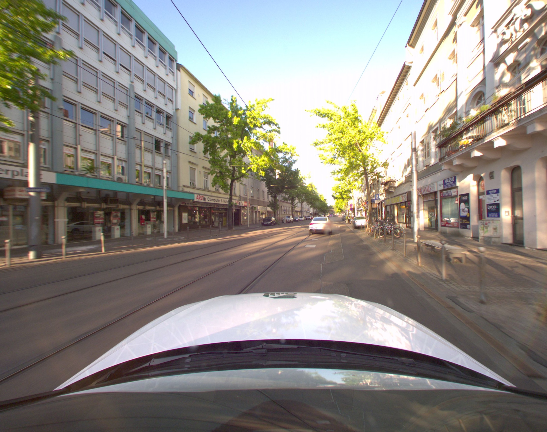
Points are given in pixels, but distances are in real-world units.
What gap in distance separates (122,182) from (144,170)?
536 centimetres

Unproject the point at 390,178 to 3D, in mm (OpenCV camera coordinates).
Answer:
(13552, -4264, 24442)

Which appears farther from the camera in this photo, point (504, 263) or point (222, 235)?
point (222, 235)

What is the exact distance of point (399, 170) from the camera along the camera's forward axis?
930 inches

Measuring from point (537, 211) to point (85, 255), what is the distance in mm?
18313

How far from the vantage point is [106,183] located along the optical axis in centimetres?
1280

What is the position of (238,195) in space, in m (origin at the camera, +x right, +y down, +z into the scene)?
(-6.67, -3.26, 34.77)

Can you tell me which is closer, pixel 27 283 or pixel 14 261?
pixel 27 283

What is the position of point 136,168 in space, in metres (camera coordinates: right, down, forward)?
(-12.26, -3.96, 17.81)

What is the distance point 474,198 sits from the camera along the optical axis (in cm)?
1109

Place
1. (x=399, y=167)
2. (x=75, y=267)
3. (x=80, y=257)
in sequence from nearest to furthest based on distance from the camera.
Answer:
1. (x=75, y=267)
2. (x=80, y=257)
3. (x=399, y=167)

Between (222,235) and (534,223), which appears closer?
(534,223)

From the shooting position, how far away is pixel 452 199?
1301 cm

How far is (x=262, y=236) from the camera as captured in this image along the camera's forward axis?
52.7ft

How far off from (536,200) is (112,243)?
803 inches

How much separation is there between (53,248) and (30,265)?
415 centimetres

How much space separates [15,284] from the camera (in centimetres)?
493

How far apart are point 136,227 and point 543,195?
930 inches

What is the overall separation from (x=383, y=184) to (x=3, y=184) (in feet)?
108

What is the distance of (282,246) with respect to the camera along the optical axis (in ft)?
33.2

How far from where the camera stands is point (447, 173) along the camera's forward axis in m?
13.4

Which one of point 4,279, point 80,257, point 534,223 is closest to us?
point 4,279

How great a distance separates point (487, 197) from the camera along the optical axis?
9.92 meters
